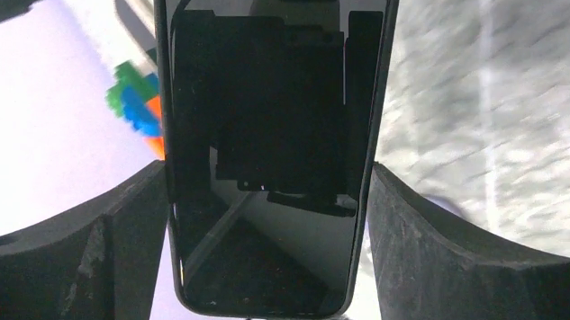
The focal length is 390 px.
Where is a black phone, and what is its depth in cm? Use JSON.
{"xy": [275, 4], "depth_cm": 11.5}
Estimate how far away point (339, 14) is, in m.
0.116
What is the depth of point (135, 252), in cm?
10.5
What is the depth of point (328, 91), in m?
0.126
